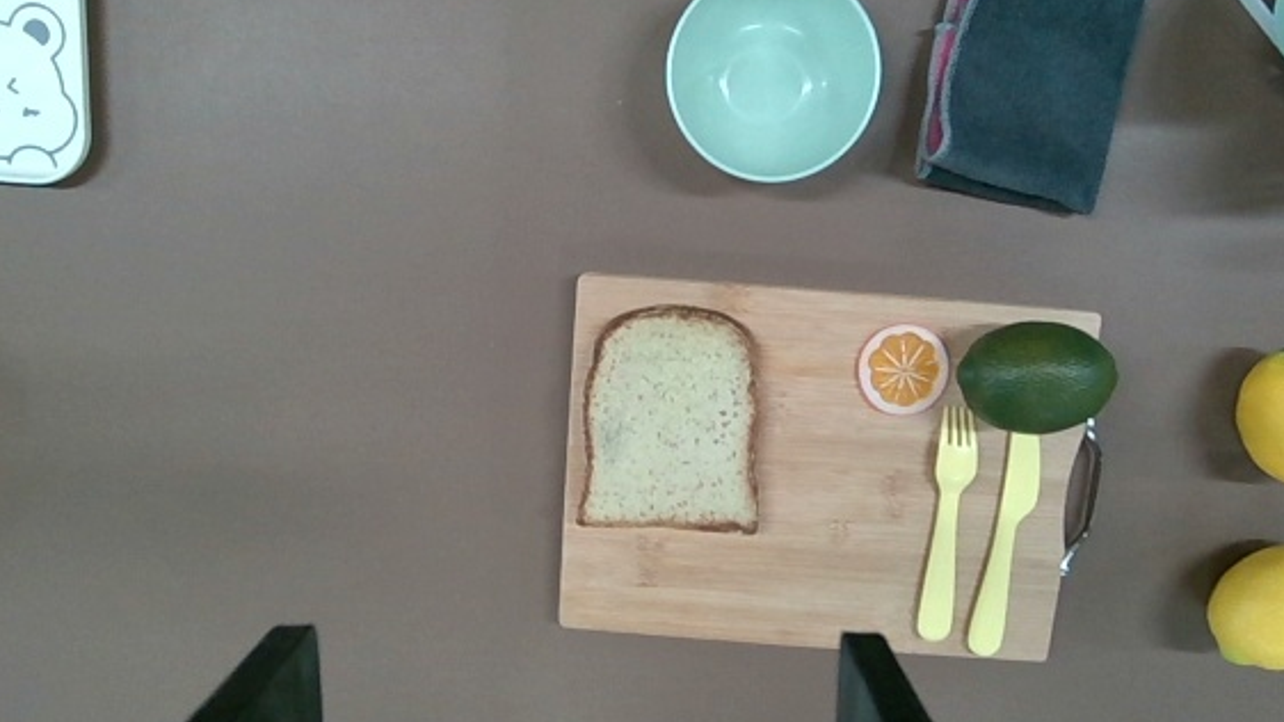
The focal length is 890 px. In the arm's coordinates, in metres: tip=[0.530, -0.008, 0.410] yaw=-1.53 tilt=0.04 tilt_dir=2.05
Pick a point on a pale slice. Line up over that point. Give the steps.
Pale slice: pixel (672, 375)
Spot straight below the gripper: (646, 343)
Offset right in the image ≈ 0.016 m
Offset up in the image ≈ -0.019 m
Image right, in the arm's axes = (cos(yaw), sin(yaw)) = (cos(-1.53), sin(-1.53)) = (0.041, -0.999)
Image up, in the arm's axes = (-sin(yaw), cos(yaw)) = (0.999, 0.041)
Move = offset right × image right + offset up × image up = 0.016 × (0.041, -0.999) + (-0.019) × (0.999, 0.041) = (-0.018, -0.017) m
Target = tip + move = (0.530, -0.008) + (-0.018, -0.017) = (0.512, -0.025) m
Distance to move = √((-0.018)² + (-0.017)²) = 0.025 m
Already lined up (within 0.02 m)? 0.025 ≥ 0.02, so no
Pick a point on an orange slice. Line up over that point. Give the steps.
Orange slice: pixel (901, 362)
Spot straight below the gripper: (646, 343)
Offset right in the image ≈ 0.160 m
Offset up in the image ≈ -0.013 m
Image right, in the arm's axes = (cos(yaw), sin(yaw)) = (cos(-1.53), sin(-1.53)) = (0.041, -0.999)
Image up, in the arm's axes = (-sin(yaw), cos(yaw)) = (0.999, 0.041)
Move = offset right × image right + offset up × image up = 0.160 × (0.041, -0.999) + (-0.013) × (0.999, 0.041) = (-0.006, -0.160) m
Target = tip + move = (0.530, -0.008) + (-0.006, -0.160) = (0.524, -0.168) m
Distance to move = √((-0.006)² + (-0.160)²) = 0.160 m
Already lined up (within 0.02 m)? 0.160 ≥ 0.02, so no
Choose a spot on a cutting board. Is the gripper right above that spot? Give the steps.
Cutting board: pixel (830, 563)
Spot straight below the gripper: (646, 343)
Offset right in the image ≈ 0.119 m
Offset up in the image ≈ -0.148 m
Image right, in the arm's axes = (cos(yaw), sin(yaw)) = (cos(-1.53), sin(-1.53)) = (0.041, -0.999)
Image up, in the arm's axes = (-sin(yaw), cos(yaw)) = (0.999, 0.041)
Move = offset right × image right + offset up × image up = 0.119 × (0.041, -0.999) + (-0.148) × (0.999, 0.041) = (-0.143, -0.125) m
Target = tip + move = (0.530, -0.008) + (-0.143, -0.125) = (0.387, -0.133) m
Distance to move = √((-0.143)² + (-0.125)²) = 0.190 m
Lined up (within 0.02 m)? 0.190 ≥ 0.02, so no
